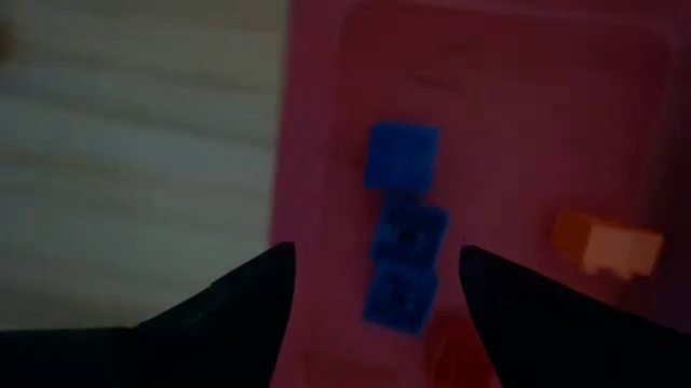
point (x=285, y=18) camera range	183 mm.
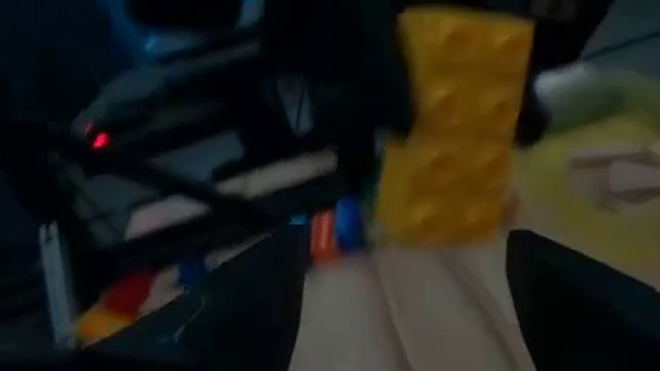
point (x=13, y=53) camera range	3240 mm.
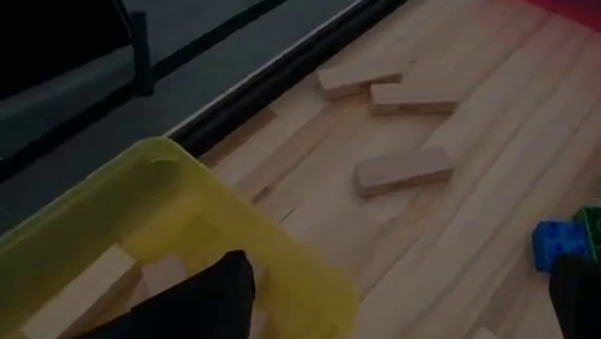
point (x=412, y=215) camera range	350 mm.
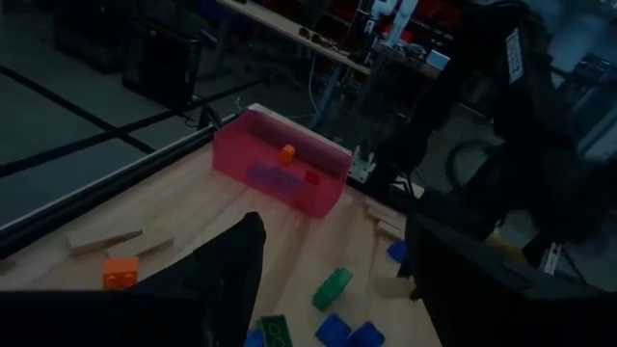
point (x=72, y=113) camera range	1929 mm.
